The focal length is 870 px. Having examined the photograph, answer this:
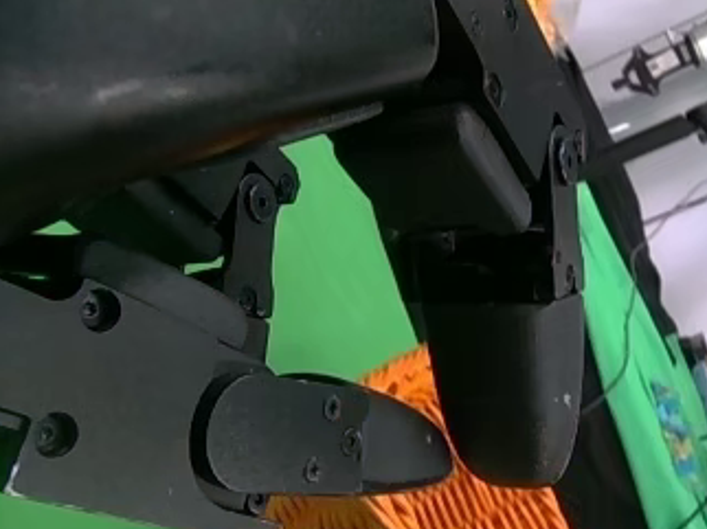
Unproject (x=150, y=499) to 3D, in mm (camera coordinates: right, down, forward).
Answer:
(-26, 30, 113)

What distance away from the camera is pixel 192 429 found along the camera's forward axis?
0.379ft

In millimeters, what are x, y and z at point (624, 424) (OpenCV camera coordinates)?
(293, 173, 896)

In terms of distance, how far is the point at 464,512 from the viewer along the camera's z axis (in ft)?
1.460

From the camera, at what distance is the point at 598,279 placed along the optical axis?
0.932m

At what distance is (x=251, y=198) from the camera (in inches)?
5.71

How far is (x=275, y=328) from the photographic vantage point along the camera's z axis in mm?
435

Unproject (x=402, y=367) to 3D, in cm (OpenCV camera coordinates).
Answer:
(1.9, 4.0, 33.0)

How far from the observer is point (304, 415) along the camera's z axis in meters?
0.129

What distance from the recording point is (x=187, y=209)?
13.7 cm

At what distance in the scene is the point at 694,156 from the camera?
1771 mm

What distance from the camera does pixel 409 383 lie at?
13.08 inches
